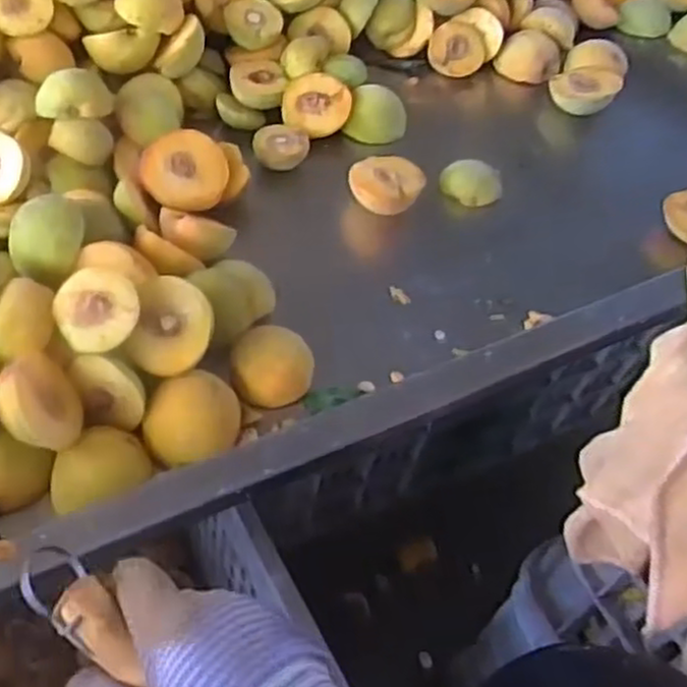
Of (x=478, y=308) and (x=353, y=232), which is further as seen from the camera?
(x=353, y=232)

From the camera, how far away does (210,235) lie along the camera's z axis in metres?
0.582

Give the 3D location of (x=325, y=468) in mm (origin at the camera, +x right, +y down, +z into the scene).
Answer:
(-24, 131, 842)

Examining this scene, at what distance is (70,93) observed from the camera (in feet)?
1.908

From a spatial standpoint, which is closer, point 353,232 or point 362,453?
point 353,232

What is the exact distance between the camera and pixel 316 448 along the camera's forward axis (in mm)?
465

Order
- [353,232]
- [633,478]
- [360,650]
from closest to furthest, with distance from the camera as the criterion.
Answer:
1. [633,478]
2. [353,232]
3. [360,650]

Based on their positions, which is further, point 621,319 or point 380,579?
point 380,579

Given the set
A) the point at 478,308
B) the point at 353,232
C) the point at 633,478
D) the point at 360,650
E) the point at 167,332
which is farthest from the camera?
the point at 360,650

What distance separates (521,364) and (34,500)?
12.84 inches

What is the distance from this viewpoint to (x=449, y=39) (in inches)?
31.54

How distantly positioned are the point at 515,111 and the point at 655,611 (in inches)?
21.86

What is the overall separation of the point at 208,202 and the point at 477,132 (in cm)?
37.7

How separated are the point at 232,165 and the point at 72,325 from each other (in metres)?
0.222

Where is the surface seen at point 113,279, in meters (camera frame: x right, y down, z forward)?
(-0.151, -0.042, 0.484)

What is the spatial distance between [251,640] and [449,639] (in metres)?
0.601

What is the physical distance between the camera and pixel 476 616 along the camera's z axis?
2.964 ft

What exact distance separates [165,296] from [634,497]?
0.979 ft

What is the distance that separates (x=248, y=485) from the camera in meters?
0.443

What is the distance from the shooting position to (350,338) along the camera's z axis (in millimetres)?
692

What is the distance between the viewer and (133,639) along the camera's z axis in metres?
0.322

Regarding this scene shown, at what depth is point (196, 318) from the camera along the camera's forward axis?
50.3 cm

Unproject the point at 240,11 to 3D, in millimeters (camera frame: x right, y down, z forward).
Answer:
(-102, -329, 728)
